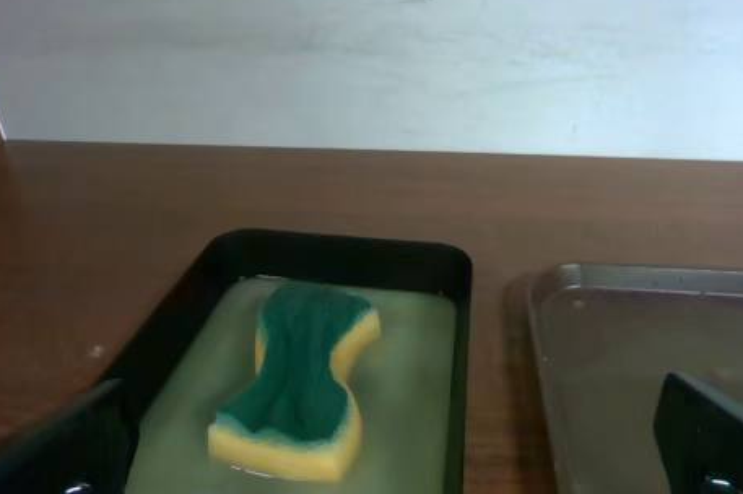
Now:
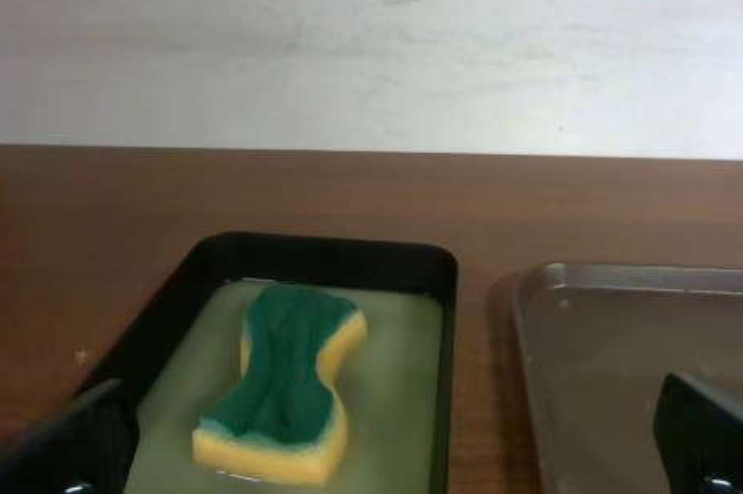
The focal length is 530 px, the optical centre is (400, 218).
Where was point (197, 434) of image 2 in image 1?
[212, 429]
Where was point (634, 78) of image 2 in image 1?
[649, 79]
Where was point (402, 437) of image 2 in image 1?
[416, 436]
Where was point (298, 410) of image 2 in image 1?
[313, 407]
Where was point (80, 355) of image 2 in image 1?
[95, 349]
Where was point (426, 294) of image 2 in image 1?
[440, 294]
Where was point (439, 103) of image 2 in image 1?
[452, 102]
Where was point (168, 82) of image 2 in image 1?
[182, 79]
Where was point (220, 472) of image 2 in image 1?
[234, 467]
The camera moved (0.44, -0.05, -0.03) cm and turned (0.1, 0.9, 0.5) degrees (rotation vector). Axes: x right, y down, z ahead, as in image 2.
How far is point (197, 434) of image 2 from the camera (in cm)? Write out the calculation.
In image 1: (212, 429)
Lens distortion: small
Corrected for the turn = (212, 429) rotated by (-0.1, -0.9, -0.5) degrees = (204, 433)
Parallax in x = 204 - 197 = 7 px, too small to triangulate
Depth ~ 25.5 cm
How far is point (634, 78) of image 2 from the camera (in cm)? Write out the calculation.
In image 1: (649, 79)
Lens distortion: small
Corrected for the turn = (649, 79) rotated by (-0.1, -0.9, -0.5) degrees = (638, 79)
Parallax in x = 638 - 634 = 4 px, too small to triangulate
Depth ~ 57.4 cm
